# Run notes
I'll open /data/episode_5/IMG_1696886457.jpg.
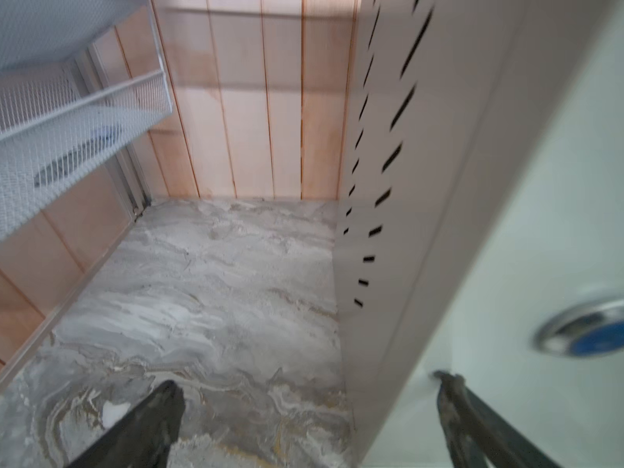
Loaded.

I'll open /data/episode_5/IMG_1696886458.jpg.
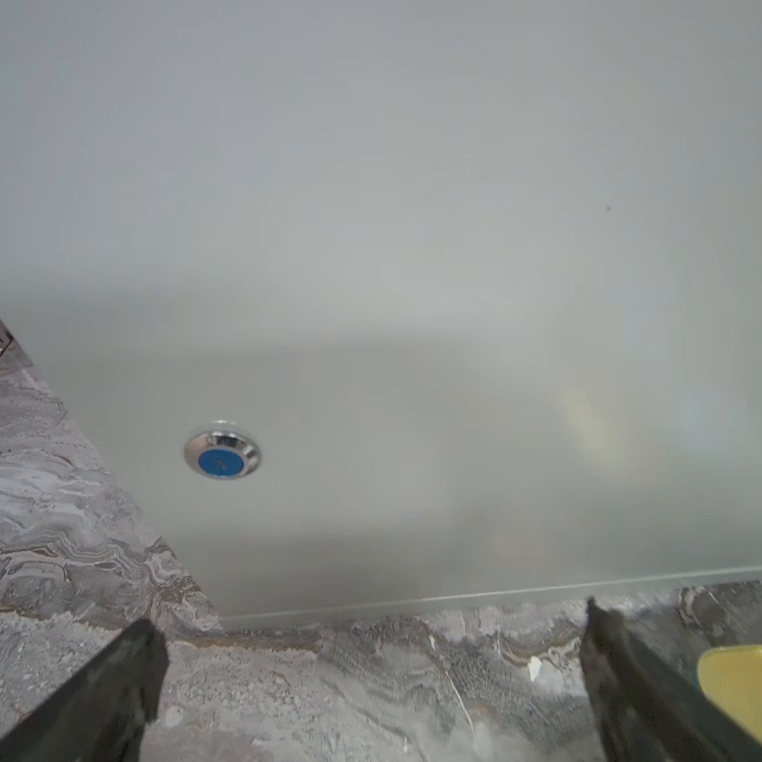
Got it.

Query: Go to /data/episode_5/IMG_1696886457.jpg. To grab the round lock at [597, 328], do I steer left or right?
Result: right
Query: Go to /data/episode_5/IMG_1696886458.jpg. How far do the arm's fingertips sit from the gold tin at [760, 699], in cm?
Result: 24.1
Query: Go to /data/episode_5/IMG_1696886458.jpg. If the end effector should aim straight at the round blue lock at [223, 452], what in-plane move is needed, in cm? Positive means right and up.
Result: (-5.1, +0.1)
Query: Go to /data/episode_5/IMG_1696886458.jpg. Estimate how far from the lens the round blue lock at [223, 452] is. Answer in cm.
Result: 15.4
